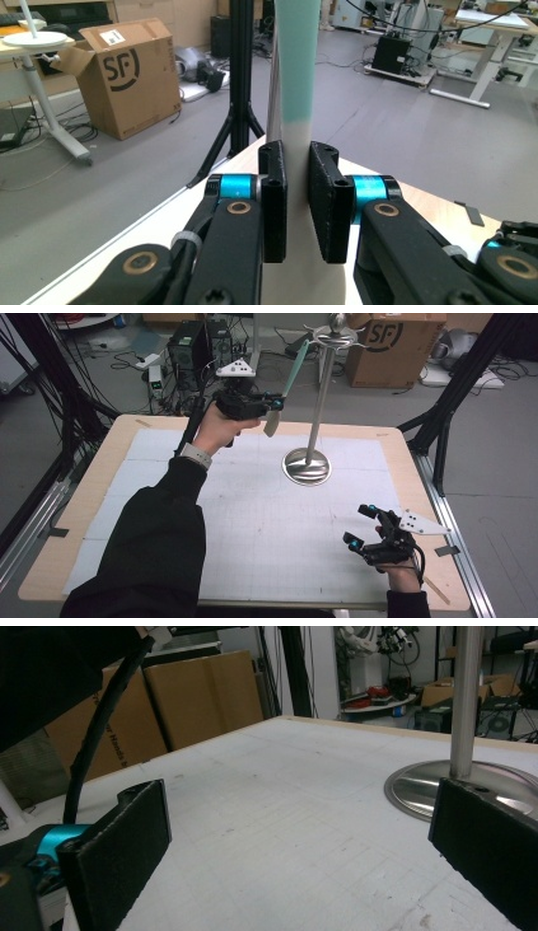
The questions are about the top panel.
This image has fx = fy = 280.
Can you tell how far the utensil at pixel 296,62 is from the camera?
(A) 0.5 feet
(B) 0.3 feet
(B) 0.3 feet
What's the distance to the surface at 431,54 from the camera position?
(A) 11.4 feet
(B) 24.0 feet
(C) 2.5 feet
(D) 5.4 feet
(A) 11.4 feet
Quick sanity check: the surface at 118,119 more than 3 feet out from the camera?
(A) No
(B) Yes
(B) Yes
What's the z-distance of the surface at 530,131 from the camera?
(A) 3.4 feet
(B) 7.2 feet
(B) 7.2 feet
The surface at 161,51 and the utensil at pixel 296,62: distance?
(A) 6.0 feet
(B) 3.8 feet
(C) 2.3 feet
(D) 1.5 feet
(A) 6.0 feet
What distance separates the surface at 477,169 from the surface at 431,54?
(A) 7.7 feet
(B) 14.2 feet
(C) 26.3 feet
(A) 7.7 feet
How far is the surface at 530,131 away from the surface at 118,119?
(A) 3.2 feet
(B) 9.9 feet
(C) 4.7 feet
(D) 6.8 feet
(B) 9.9 feet
